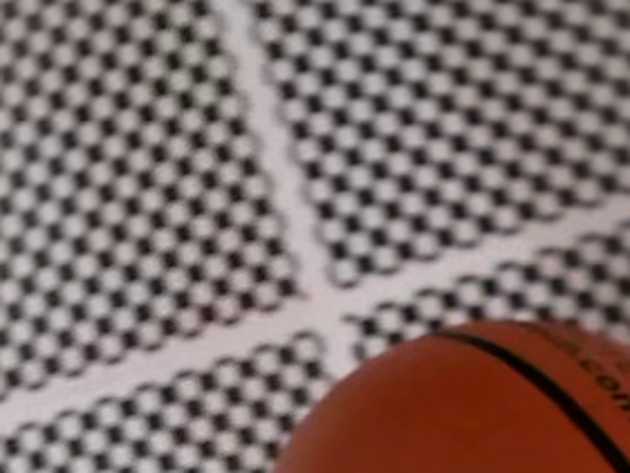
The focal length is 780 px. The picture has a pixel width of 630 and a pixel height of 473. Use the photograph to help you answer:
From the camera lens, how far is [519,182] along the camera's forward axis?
229 mm

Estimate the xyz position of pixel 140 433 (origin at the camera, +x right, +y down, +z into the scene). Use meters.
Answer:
(-0.053, 0.061, 0.251)

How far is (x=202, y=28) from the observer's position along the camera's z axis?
0.247 m

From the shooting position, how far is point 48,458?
0.842 ft

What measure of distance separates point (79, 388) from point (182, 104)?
94 mm

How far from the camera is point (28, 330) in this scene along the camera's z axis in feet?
0.848

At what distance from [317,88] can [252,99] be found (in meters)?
0.021

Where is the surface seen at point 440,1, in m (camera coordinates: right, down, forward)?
(0.038, -0.072, 0.234)

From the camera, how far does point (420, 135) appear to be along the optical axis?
0.235 metres

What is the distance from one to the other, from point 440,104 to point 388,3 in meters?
0.035

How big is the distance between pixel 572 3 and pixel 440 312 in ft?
0.334

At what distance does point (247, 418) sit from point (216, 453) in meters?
0.015

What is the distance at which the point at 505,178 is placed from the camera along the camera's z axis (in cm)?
23.0

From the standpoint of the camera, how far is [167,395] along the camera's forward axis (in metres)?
0.250

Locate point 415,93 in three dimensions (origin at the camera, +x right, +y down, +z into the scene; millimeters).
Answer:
(31, -44, 235)

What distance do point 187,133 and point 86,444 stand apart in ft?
0.332

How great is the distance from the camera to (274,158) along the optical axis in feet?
0.806

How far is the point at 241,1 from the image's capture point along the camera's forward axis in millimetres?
246
